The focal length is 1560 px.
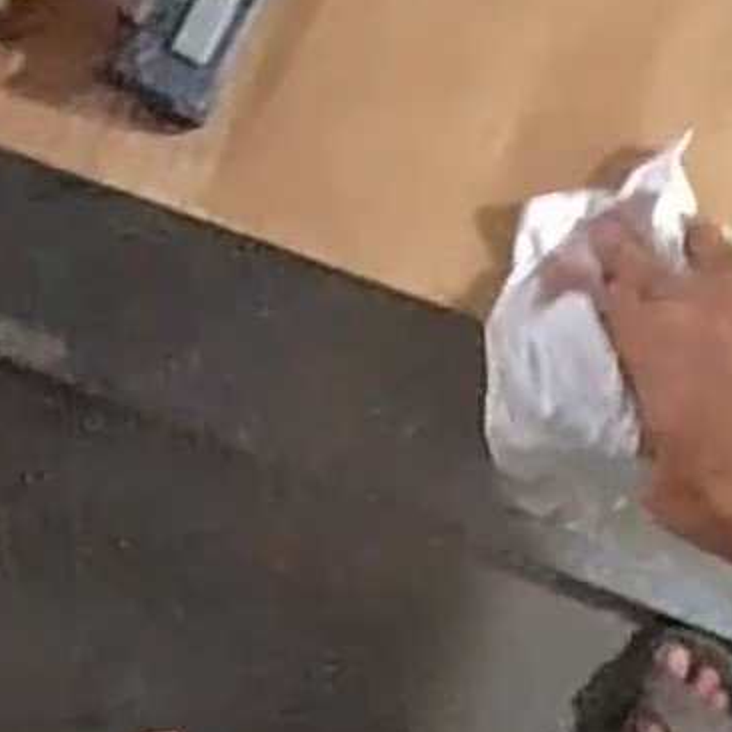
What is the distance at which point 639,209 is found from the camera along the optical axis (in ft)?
1.780

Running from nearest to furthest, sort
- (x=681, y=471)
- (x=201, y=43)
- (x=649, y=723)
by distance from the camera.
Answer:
(x=681, y=471), (x=201, y=43), (x=649, y=723)

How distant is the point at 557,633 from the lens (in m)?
1.324

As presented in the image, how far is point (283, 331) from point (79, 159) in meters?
0.805

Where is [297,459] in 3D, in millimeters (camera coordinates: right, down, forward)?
(-59, 79, 1349)

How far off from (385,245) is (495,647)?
0.835 m

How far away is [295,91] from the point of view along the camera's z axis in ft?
1.840

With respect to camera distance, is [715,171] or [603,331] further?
[715,171]

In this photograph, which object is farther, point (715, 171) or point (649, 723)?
point (649, 723)

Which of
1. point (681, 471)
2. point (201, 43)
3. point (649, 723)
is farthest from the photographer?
point (649, 723)

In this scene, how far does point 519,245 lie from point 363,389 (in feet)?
2.655

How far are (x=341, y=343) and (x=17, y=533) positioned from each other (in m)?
0.316

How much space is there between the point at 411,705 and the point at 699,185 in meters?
0.849

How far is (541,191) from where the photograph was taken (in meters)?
0.555

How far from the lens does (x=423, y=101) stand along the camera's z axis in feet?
1.852

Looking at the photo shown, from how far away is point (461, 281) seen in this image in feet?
1.783

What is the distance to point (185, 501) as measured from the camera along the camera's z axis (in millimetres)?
1332

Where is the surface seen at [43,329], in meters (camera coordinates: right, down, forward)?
(-0.271, -0.031, 1.298)

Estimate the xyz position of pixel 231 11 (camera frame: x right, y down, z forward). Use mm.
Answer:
(-47, -125, 539)

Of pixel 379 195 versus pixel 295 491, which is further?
pixel 295 491

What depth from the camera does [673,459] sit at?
45.5 cm

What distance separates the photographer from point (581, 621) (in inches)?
51.97

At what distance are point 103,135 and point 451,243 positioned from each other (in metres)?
0.130
